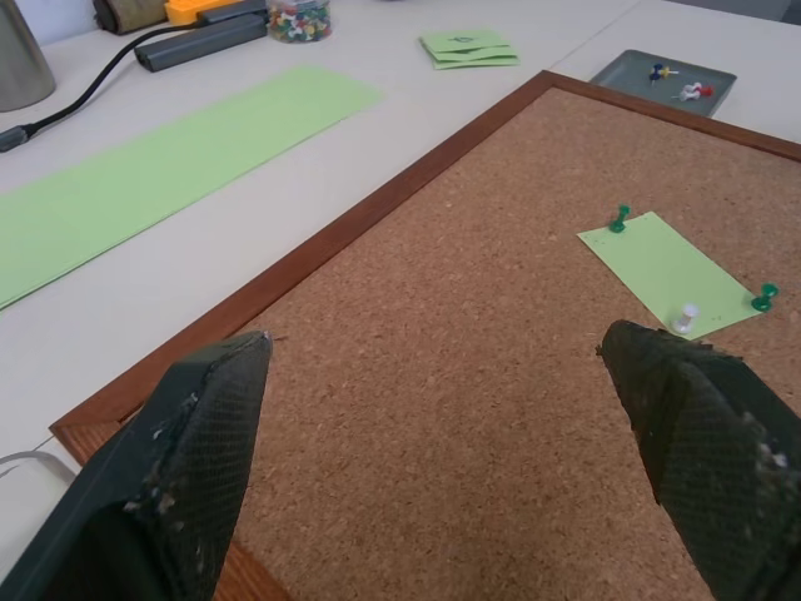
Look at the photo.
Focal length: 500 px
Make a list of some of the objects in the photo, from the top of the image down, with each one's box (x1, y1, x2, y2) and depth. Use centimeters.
- green paper note: [421, 30, 509, 53], 46.1 cm
- green paper note: [429, 46, 517, 63], 44.2 cm
- gray tray: [591, 50, 737, 116], 40.0 cm
- long green paper strip: [0, 66, 380, 309], 28.0 cm
- cork board: [50, 71, 801, 601], 17.9 cm
- cork board: [237, 89, 801, 601], 18.6 cm
- green paper note: [578, 213, 760, 339], 23.7 cm
- green push pin: [751, 283, 780, 312], 21.9 cm
- white push pin: [672, 304, 700, 334], 21.1 cm

